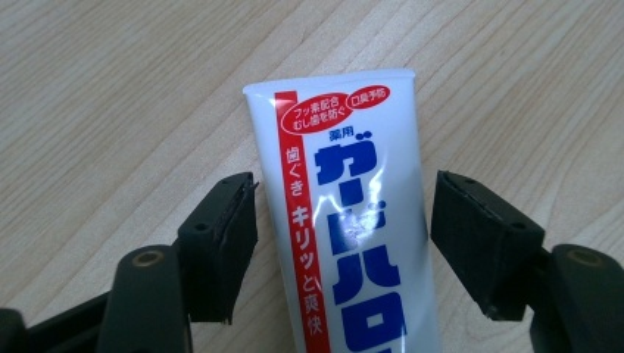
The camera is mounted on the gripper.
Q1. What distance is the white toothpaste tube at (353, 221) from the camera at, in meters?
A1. 0.096 meters

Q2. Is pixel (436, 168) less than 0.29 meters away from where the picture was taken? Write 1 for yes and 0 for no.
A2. 1

